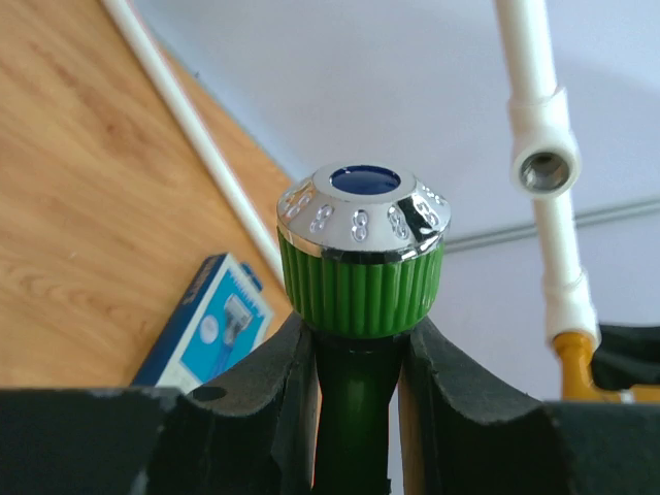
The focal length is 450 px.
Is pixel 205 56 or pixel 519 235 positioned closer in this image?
pixel 205 56

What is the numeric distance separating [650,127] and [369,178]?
0.820 meters

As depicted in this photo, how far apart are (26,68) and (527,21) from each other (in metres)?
0.398

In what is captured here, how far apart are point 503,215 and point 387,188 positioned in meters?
0.926

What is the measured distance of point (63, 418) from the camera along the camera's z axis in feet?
0.111

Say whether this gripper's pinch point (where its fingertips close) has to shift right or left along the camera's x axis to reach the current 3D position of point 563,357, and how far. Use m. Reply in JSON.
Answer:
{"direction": "right", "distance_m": 0.165}

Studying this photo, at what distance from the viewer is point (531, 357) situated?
0.871 meters

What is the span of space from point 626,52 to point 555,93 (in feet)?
1.506

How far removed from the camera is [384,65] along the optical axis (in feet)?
2.011

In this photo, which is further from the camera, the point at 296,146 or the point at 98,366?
the point at 296,146

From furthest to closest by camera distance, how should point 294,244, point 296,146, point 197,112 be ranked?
point 296,146
point 197,112
point 294,244

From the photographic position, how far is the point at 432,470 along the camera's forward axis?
0.229 ft

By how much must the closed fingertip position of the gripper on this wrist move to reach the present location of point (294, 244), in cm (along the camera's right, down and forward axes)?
(-1.8, -1.9, -5.7)

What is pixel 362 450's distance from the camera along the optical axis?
0.107m

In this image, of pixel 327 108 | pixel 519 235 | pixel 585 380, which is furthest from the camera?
pixel 519 235

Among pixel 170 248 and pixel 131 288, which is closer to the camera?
pixel 131 288

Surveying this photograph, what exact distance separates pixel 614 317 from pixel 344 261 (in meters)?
0.933

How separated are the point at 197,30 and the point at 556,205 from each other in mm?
493

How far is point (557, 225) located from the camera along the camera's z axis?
12.06 inches

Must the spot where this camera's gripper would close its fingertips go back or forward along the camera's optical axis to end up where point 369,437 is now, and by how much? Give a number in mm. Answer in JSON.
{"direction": "back", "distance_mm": 42}

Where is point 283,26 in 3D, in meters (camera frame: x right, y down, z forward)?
(-0.058, -0.278, 0.566)

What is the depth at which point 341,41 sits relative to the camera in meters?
0.583

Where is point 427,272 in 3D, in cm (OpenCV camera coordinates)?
(2.1, 0.5, 9.3)

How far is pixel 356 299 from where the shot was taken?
9.1cm

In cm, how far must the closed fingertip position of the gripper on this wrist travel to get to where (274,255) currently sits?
51.4

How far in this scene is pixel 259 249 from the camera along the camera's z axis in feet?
2.128

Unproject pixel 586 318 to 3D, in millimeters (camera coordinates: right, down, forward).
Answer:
(198, 55, 328)
